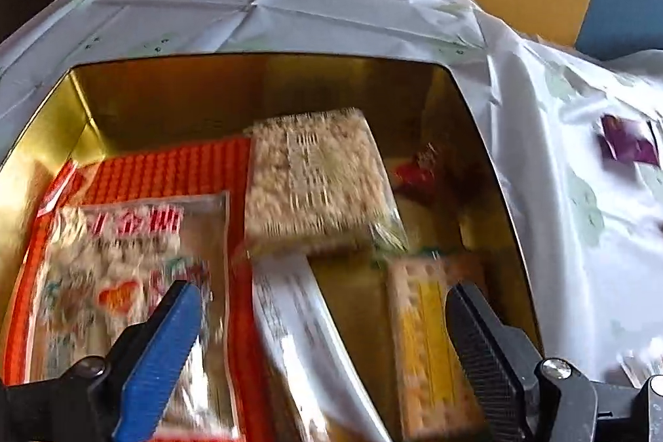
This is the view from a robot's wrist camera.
In the image, the orange packet is, relative to the rice-cake pack, on the left.
Carrying the gold tin at column 0, row 244 to the rice-cake pack means a horizontal move to the right in the frame.
Sliding the orange packet over to the rice-cake pack would move it in the image in this vertical direction: up.
Sliding the rice-cake pack over to the gold tin at column 0, row 244 would move it in the image in this vertical direction: down.
